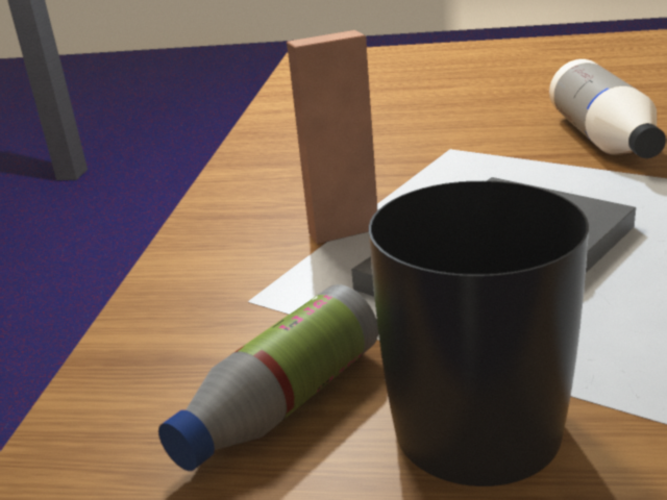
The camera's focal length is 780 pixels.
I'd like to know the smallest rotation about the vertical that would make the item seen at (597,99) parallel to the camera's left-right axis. 86 degrees
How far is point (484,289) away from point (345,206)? 32.6 centimeters
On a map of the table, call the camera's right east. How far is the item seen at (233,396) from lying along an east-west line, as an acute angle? 51 degrees
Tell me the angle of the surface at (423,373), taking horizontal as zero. 88 degrees
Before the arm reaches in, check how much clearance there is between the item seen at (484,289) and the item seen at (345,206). 20.9 centimeters
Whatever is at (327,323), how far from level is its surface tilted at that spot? 34 degrees
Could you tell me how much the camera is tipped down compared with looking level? 27 degrees
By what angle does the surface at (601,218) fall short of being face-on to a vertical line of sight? 0 degrees
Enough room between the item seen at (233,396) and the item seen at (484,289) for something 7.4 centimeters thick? No
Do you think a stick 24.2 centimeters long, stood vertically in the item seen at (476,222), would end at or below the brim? No
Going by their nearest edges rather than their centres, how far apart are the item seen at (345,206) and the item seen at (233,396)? 14.1 centimeters
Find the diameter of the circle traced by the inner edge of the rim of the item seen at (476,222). 10.4 centimeters
